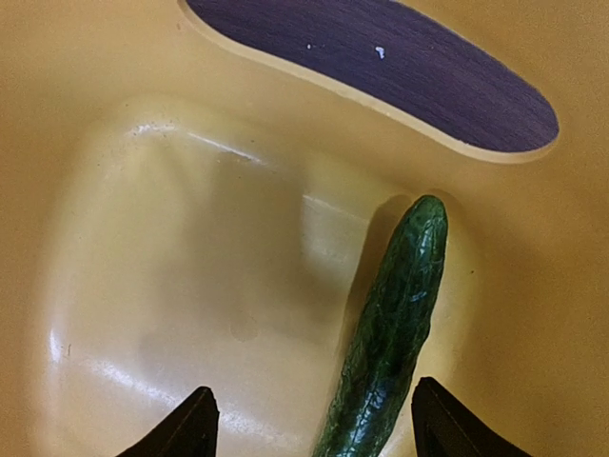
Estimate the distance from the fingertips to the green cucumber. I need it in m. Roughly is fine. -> I estimate 0.04 meters.
